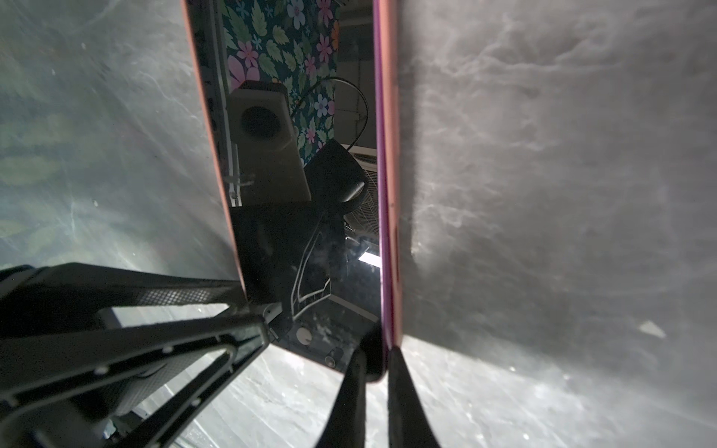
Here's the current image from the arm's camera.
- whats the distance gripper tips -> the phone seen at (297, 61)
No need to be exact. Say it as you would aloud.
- one hundred two millimetres
